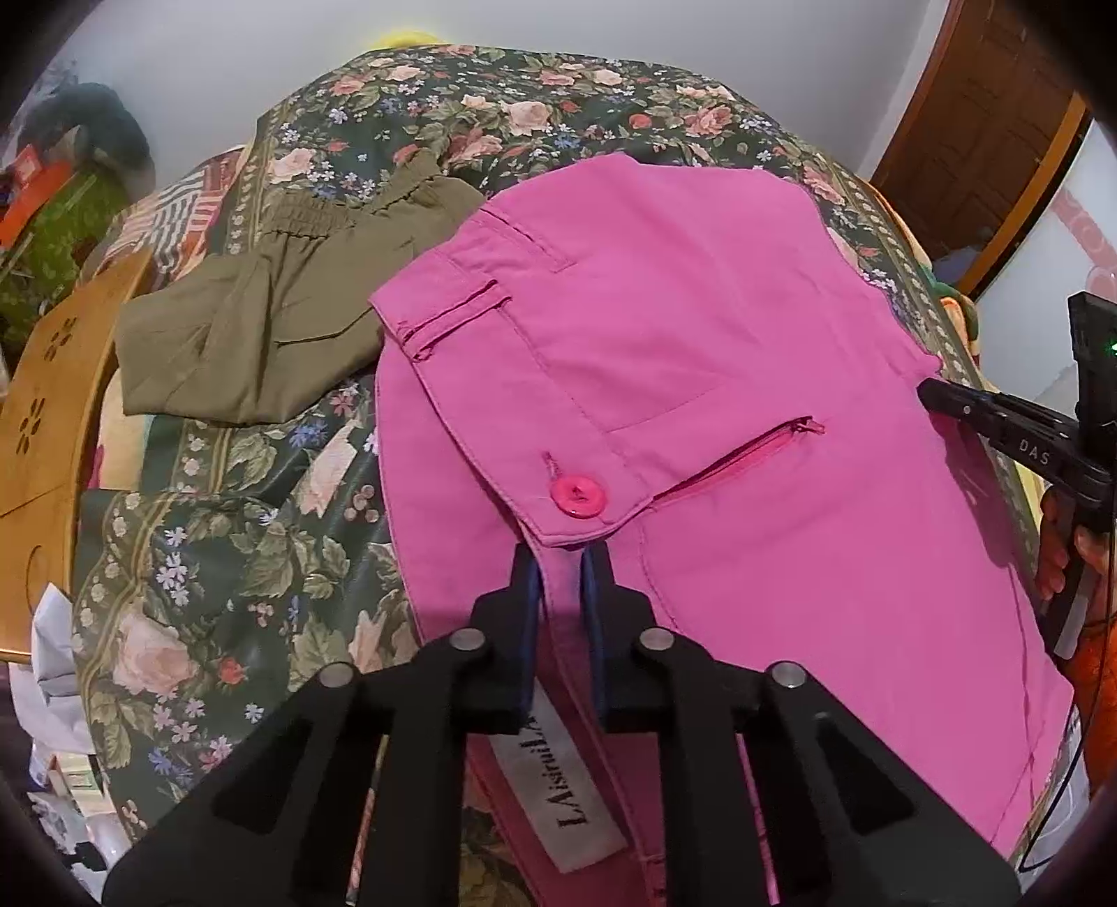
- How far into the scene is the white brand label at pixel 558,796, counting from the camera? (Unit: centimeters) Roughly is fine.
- about 9cm
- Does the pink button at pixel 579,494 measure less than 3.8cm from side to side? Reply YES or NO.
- YES
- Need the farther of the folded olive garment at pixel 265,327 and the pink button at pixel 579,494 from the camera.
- the folded olive garment
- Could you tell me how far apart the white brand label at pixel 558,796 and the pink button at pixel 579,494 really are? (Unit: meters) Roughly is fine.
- about 0.09m
